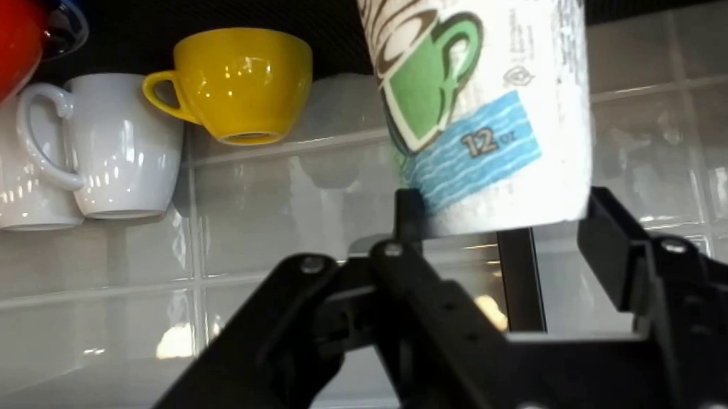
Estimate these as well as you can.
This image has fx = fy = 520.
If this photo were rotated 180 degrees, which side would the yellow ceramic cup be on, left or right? right
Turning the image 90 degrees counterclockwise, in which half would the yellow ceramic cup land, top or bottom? bottom
